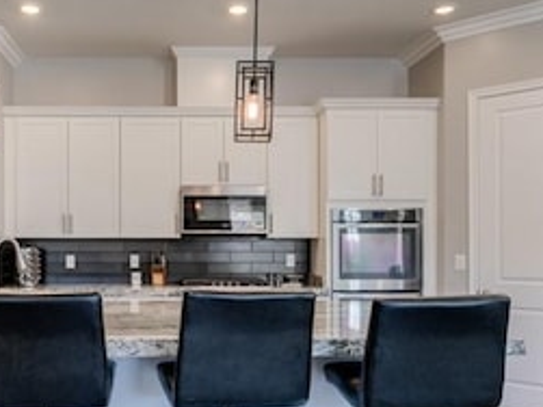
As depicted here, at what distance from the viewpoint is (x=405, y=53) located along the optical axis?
221 inches

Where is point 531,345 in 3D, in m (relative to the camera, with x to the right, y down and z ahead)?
(1.71, 0.97, 4.54)

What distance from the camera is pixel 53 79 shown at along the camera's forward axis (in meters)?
5.34

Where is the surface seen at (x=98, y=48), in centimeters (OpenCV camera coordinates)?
(-145, -128, 514)

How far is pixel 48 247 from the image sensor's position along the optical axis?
16.9ft

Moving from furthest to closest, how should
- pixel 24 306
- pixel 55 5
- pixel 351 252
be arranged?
pixel 351 252 → pixel 55 5 → pixel 24 306

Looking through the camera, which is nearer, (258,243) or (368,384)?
(368,384)

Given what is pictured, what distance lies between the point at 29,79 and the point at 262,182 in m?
2.23

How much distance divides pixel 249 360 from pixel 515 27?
12.2ft

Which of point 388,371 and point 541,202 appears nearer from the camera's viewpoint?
point 388,371

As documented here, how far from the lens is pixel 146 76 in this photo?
5458 millimetres

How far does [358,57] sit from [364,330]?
152 inches

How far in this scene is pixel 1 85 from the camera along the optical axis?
4805mm

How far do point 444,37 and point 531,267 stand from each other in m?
1.78

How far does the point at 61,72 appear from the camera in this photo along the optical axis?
5355 millimetres

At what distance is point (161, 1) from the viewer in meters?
4.21

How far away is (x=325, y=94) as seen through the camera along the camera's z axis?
224 inches

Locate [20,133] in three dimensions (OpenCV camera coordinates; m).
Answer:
(-2.04, -0.57, 4.89)

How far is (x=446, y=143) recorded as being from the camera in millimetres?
4972

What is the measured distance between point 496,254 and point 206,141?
2.29 metres

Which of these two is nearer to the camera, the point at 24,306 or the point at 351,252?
the point at 24,306

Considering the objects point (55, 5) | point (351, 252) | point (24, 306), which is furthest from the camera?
point (351, 252)

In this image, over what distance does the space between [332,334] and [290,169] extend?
3.12m
